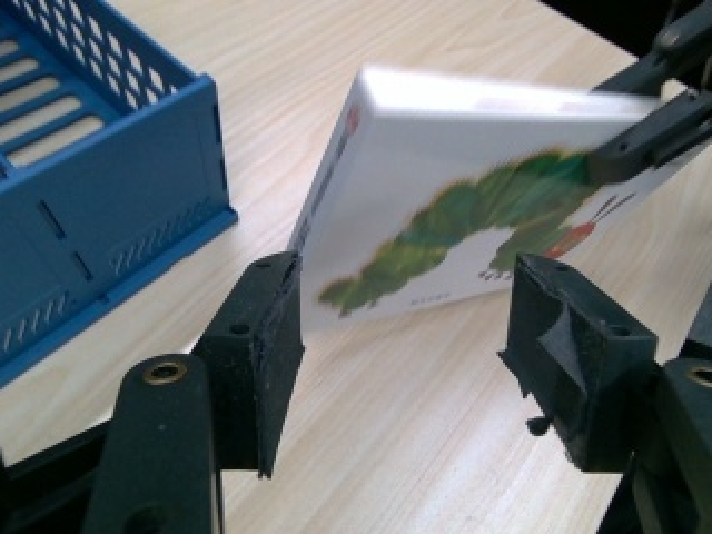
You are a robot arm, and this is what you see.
- Order the point at (279, 170) and the point at (706, 47) by distance to the camera: which is closest? Tell me briefly.
- That would be the point at (706, 47).
- The point at (54, 127) or the point at (628, 359), which one's closer? Tell me briefly.
- The point at (628, 359) is closer to the camera.
- Measure the straight-line distance from the point at (483, 470) to the point at (54, 127). Tell me briefly.
- 313 mm
